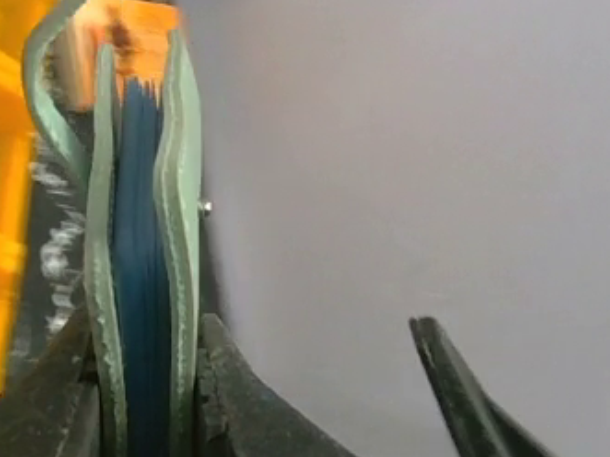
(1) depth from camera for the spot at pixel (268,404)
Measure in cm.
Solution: 9.7 cm
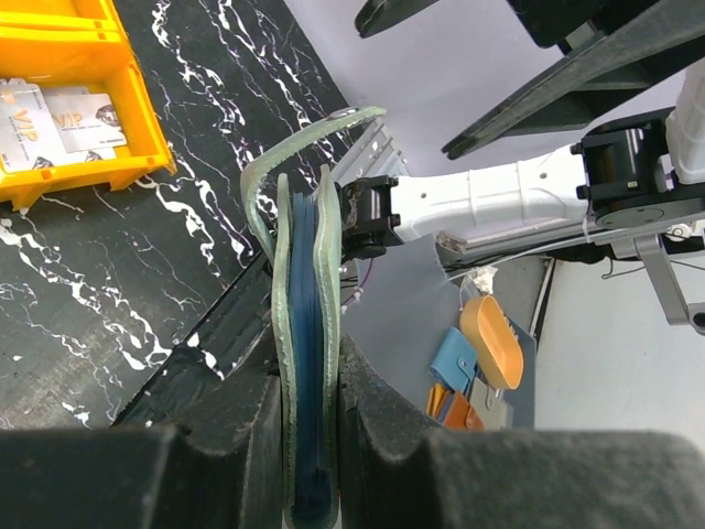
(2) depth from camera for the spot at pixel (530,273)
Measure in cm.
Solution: 336.3 cm
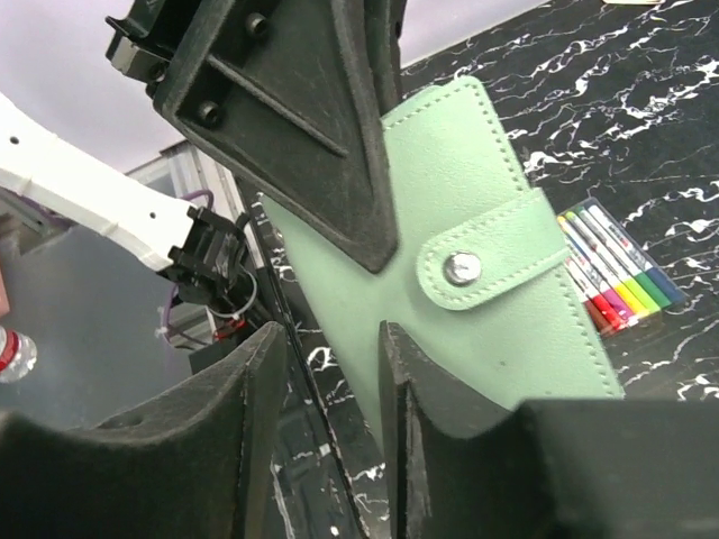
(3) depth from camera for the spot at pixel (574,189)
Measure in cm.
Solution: 57.6 cm
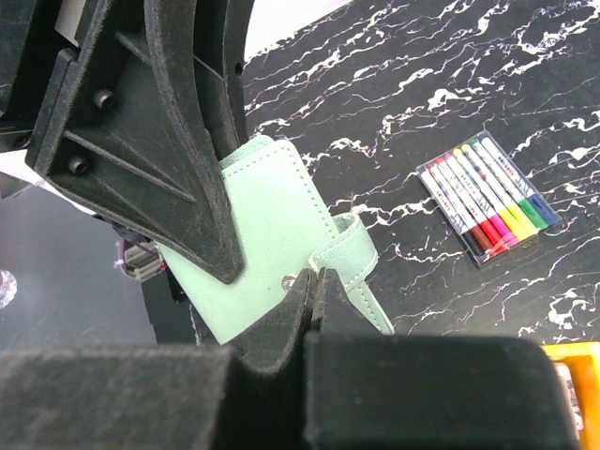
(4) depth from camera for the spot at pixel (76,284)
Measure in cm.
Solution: 63.2 cm
